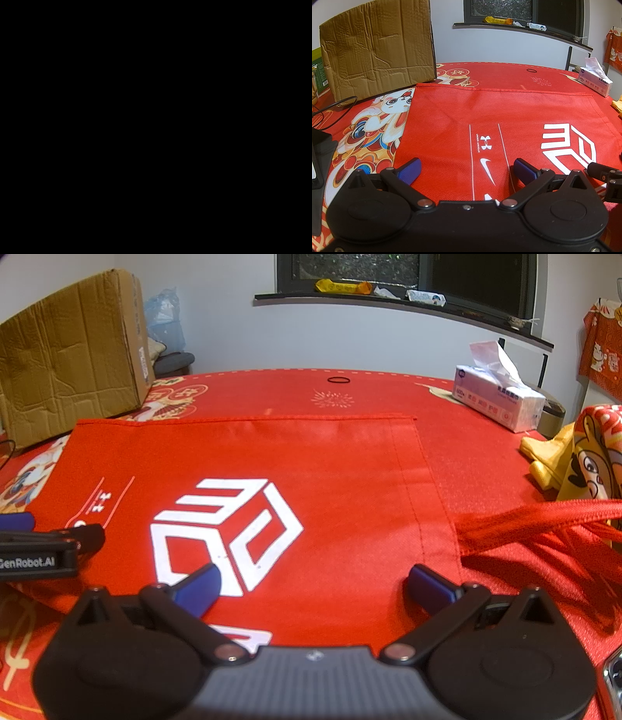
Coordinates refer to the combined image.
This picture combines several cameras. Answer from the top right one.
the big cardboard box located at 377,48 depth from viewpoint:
24.7 centimetres
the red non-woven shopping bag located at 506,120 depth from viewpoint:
20.5 centimetres
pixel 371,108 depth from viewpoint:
26.6 centimetres
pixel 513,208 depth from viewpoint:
5.7 centimetres
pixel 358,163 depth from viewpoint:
15.1 centimetres
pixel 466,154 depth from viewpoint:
15.8 centimetres
